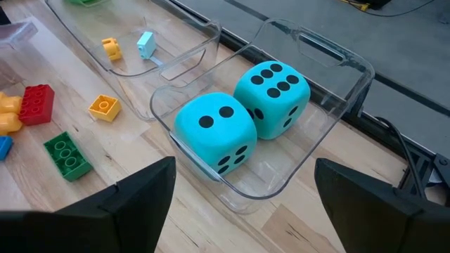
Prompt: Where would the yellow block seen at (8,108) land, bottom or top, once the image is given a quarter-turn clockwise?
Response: Top.

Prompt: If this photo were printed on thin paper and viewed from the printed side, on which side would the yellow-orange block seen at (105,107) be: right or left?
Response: Left.

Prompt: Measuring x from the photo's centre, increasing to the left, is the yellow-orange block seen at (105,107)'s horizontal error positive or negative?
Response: Positive.

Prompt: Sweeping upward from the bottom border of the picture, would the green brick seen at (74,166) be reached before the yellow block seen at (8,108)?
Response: Yes.

